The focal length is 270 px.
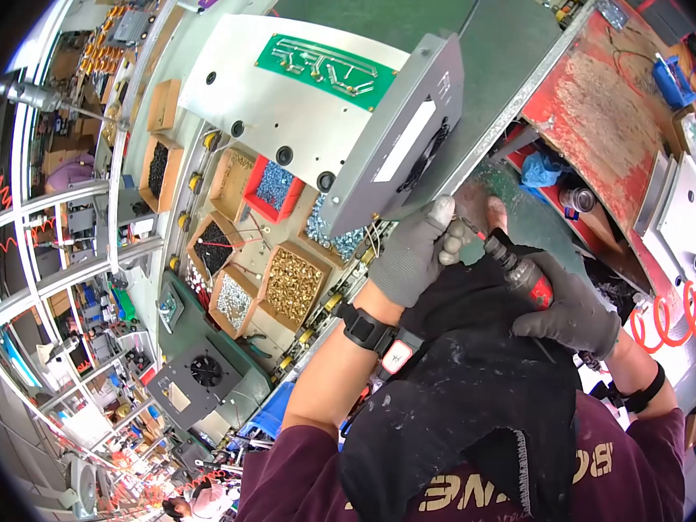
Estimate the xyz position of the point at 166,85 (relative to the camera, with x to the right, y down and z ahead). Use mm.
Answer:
(-596, -564, 572)

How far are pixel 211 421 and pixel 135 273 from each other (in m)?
0.997

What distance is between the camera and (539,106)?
32.5 cm

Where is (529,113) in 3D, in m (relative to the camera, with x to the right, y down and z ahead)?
(0.314, -0.266, 0.338)

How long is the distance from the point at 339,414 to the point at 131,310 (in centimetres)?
150.6

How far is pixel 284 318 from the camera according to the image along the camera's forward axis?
0.743m

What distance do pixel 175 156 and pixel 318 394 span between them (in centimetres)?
76.5

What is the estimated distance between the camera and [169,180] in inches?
26.80

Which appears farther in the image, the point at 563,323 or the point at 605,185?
the point at 605,185

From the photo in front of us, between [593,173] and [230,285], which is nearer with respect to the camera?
[593,173]

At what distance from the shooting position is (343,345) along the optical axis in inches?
11.38

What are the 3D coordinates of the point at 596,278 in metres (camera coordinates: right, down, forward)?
(1.016, 0.064, 0.738)

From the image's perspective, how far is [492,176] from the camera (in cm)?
105.2

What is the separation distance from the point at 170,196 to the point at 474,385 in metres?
0.937

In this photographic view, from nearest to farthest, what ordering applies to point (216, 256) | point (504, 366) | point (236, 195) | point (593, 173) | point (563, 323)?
point (563, 323) → point (504, 366) → point (593, 173) → point (236, 195) → point (216, 256)

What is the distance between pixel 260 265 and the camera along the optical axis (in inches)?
29.62

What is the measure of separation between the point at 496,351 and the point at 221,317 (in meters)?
0.883

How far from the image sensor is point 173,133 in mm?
671

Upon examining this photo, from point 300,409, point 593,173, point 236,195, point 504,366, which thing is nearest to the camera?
point 504,366

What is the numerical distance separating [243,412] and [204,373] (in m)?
0.295

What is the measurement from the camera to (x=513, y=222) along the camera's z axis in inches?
43.09

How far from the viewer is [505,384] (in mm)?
188

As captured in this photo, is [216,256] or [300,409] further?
[216,256]
